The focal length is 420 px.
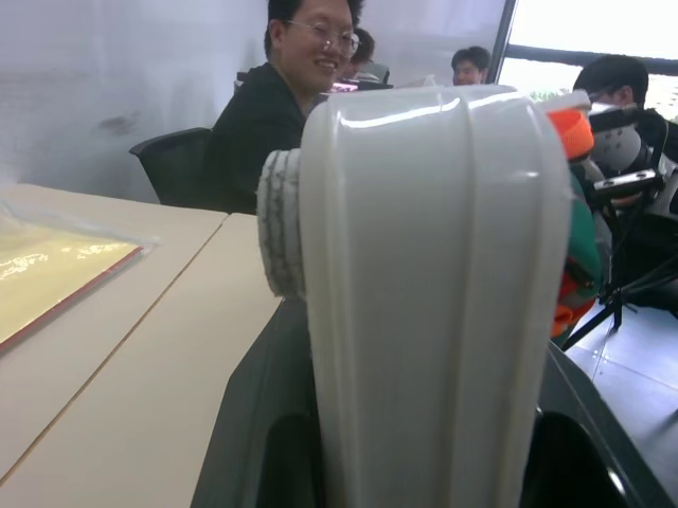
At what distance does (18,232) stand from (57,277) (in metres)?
0.117

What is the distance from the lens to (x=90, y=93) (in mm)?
851

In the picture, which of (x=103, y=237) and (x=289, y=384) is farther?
(x=103, y=237)

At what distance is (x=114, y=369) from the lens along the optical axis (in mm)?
354

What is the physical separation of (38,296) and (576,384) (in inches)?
18.74

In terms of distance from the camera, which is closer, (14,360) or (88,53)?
(14,360)

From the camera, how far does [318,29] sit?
0.849m

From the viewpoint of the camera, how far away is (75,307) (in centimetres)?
41.4

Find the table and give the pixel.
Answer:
[196, 235]

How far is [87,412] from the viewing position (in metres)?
0.313

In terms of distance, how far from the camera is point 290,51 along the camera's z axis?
0.871 m

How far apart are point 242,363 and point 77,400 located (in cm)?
32.8

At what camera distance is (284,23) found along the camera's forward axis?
860mm

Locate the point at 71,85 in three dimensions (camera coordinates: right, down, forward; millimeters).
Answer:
(-527, -336, 811)

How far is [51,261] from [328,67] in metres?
0.665

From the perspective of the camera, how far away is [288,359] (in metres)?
0.068

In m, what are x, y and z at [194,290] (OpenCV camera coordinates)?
(-0.164, 0.040, 0.473)

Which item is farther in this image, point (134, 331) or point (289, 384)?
point (134, 331)
